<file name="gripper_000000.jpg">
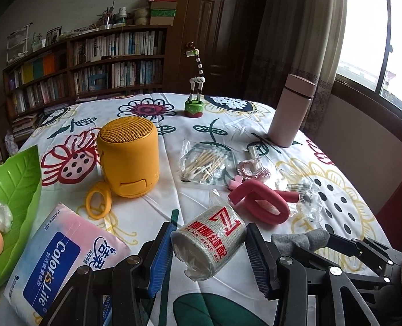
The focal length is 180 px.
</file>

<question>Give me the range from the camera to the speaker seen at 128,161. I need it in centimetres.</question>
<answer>From the lens, the speaker seen at 128,161 is about 16.5cm away.</answer>
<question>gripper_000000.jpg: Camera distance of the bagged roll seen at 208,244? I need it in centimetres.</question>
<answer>The bagged roll seen at 208,244 sits 9.3cm from the camera.</answer>
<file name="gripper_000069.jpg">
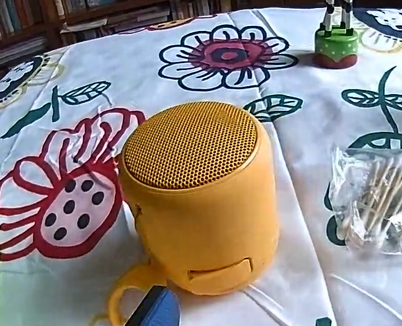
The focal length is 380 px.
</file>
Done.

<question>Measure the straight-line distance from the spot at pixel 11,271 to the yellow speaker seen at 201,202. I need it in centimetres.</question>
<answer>Taking depth into account, the spot at pixel 11,271 and the yellow speaker seen at 201,202 are 17.1cm apart.</answer>
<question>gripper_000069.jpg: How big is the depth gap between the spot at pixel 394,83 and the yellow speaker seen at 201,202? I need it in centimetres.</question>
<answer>The front-to-back separation from the yellow speaker seen at 201,202 back to the spot at pixel 394,83 is 17.4cm.</answer>
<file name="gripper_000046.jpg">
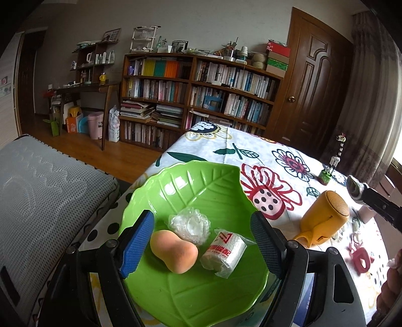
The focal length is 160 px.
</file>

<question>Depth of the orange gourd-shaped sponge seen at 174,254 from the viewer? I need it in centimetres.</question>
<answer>The orange gourd-shaped sponge seen at 174,254 is at a depth of 13.2cm.</answer>
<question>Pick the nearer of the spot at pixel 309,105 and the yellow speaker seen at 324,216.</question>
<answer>In the depth comparison of the spot at pixel 309,105 and the yellow speaker seen at 324,216, the closer one is the yellow speaker seen at 324,216.</answer>
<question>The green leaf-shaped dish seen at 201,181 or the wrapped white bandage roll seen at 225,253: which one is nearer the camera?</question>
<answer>Looking at the green leaf-shaped dish seen at 201,181 and the wrapped white bandage roll seen at 225,253, what sits nearer the lens is the wrapped white bandage roll.</answer>
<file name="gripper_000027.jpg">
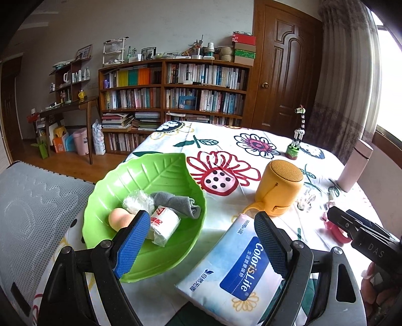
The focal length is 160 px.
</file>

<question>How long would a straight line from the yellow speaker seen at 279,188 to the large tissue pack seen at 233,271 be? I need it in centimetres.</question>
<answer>The distance of the yellow speaker seen at 279,188 from the large tissue pack seen at 233,271 is about 13.6cm.</answer>
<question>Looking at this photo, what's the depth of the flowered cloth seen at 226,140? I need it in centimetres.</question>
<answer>Along the camera's viewing axis, the flowered cloth seen at 226,140 is 46.5cm out.</answer>
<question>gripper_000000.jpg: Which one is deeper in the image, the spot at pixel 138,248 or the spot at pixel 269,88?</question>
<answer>When the spot at pixel 269,88 and the spot at pixel 138,248 are compared by camera distance, the farther is the spot at pixel 269,88.</answer>
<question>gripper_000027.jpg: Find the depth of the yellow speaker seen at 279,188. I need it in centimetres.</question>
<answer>The distance between the lens and the yellow speaker seen at 279,188 is 20.5cm.</answer>
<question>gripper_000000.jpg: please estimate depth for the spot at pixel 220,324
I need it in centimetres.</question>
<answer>The spot at pixel 220,324 appears at a camera distance of 10.4cm.</answer>
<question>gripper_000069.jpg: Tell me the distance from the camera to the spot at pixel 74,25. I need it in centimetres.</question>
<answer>Looking through the camera, the spot at pixel 74,25 is about 136.5cm away.</answer>
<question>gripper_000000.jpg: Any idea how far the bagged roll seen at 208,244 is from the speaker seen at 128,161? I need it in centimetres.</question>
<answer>The bagged roll seen at 208,244 and the speaker seen at 128,161 sit about 11.6cm from each other.</answer>
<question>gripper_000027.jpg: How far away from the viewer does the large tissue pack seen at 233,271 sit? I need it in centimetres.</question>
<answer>Seen from the camera, the large tissue pack seen at 233,271 lies at a depth of 12.3cm.</answer>
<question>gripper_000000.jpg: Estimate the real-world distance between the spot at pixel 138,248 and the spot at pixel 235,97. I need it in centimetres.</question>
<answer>The straight-line distance between the spot at pixel 138,248 and the spot at pixel 235,97 is 180.0cm.</answer>
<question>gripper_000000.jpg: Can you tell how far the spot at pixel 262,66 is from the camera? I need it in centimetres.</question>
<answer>The camera is separated from the spot at pixel 262,66 by 132.3cm.</answer>
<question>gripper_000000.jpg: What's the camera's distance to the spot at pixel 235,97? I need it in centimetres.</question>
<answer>Measured from the camera, the spot at pixel 235,97 is 172.7cm away.</answer>
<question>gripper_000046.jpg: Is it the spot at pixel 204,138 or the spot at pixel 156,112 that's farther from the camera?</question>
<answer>Of the pair the spot at pixel 204,138 and the spot at pixel 156,112, the one farther out is the spot at pixel 156,112.</answer>
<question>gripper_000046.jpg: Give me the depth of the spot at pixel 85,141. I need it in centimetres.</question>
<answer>The camera sees the spot at pixel 85,141 at a depth of 158.6cm.</answer>
